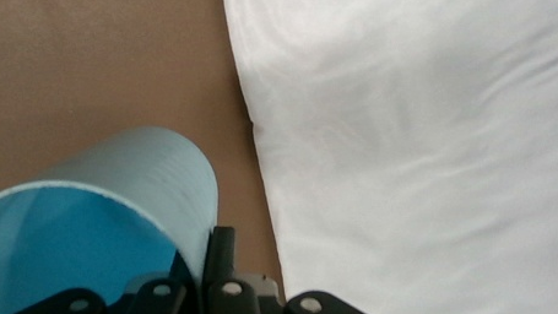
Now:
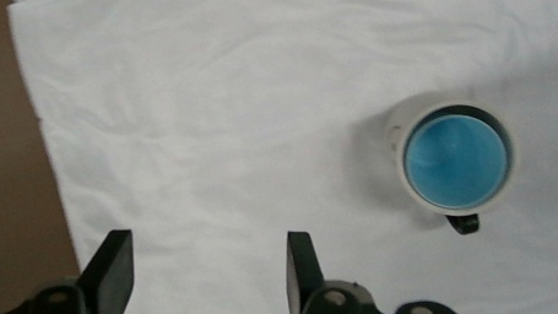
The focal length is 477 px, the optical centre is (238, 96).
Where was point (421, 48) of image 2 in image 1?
out of view
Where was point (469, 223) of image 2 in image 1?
out of view
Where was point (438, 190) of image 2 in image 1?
out of view
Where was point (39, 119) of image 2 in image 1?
[252, 127]
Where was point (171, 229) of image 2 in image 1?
[446, 310]
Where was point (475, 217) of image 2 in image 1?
out of view
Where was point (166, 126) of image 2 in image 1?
[470, 156]
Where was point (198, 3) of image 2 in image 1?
out of view
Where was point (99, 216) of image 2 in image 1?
[335, 282]
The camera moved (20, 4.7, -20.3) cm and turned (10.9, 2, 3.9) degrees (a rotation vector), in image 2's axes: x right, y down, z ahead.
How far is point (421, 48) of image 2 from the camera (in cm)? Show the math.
Match in image 1: out of view, so can't triangulate
Estimated depth ~ 45.3 cm
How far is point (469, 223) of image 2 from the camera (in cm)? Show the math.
Match in image 1: out of view, so can't triangulate
Estimated depth ~ 39.8 cm
